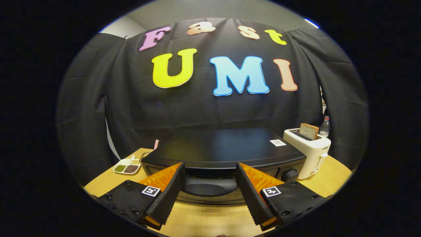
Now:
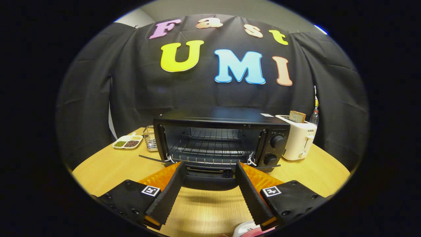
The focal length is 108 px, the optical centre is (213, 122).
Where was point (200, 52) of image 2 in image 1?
[193, 62]
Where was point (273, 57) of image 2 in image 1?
[274, 60]
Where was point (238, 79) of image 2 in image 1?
[240, 90]
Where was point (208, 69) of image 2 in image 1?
[204, 82]
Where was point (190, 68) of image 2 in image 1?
[185, 82]
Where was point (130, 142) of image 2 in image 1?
[129, 167]
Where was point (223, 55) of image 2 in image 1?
[220, 63]
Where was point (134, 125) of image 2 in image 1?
[134, 146]
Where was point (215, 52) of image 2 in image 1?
[211, 60]
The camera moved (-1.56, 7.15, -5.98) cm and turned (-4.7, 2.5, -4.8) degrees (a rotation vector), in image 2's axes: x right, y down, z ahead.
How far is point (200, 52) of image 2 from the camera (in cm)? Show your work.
Same point in image 1: (193, 62)
Lens distortion: too large to triangulate
Depth ≈ 58.2 cm
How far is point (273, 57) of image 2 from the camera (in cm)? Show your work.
Same point in image 1: (274, 60)
Lens distortion: too large to triangulate
Depth ≈ 59.4 cm
